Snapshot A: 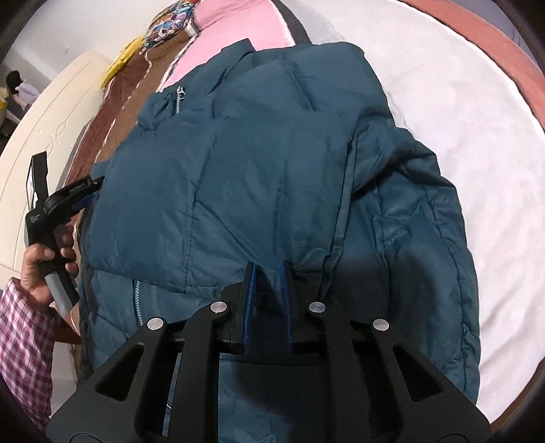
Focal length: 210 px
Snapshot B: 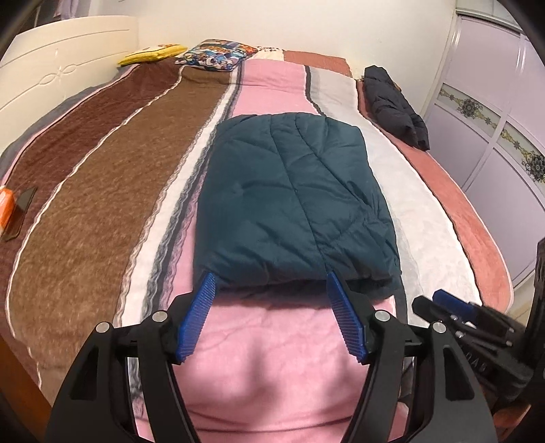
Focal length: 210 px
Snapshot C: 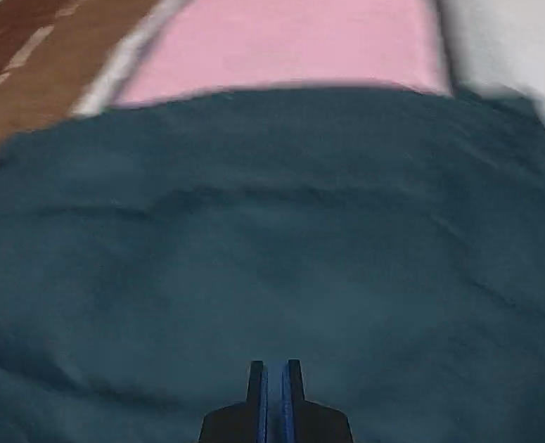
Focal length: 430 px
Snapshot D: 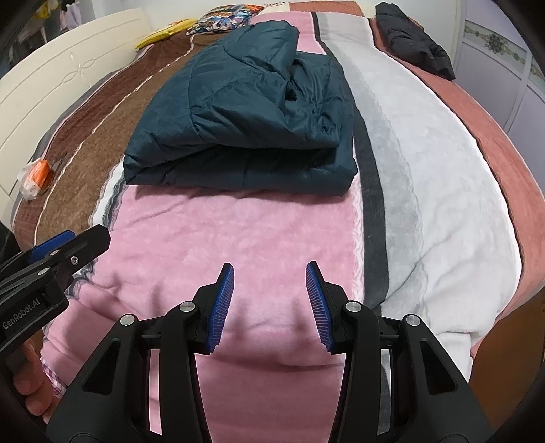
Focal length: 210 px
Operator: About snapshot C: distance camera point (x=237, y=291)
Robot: 21.4 centimeters
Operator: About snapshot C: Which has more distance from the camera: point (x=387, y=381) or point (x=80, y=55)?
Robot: point (x=80, y=55)
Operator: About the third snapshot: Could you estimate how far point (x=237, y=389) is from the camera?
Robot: 18.4 centimeters
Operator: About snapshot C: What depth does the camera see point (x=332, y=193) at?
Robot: 24.7 centimeters
